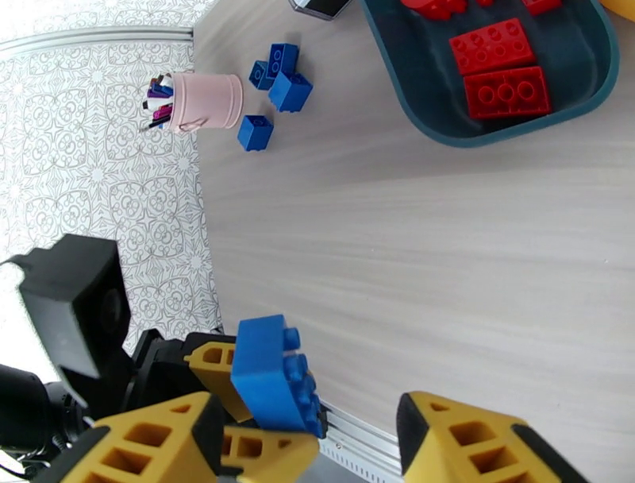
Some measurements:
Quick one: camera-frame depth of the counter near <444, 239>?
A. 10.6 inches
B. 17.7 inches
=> A
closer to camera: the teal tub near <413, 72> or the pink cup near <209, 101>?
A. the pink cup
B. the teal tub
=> B
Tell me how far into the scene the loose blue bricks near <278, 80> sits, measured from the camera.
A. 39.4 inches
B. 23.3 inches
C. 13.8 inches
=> C
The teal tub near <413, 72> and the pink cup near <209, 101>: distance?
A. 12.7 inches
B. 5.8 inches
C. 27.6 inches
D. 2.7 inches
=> A
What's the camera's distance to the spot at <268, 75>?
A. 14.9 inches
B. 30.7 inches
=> A
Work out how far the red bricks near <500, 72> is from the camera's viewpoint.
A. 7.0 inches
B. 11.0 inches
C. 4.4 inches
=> A
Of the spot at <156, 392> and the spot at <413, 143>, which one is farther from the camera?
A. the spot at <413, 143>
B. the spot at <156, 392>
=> A
